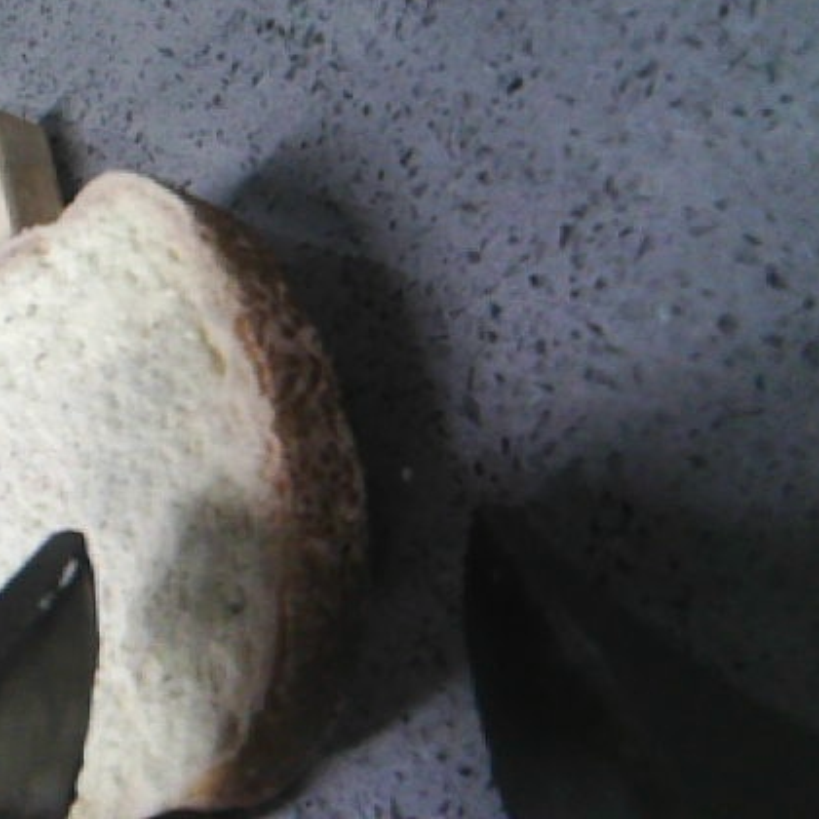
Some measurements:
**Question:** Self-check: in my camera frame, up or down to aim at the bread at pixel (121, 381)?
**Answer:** Up

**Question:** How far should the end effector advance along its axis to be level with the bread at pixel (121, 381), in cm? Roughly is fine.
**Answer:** 4 centimetres

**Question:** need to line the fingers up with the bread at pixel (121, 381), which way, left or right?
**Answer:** Left

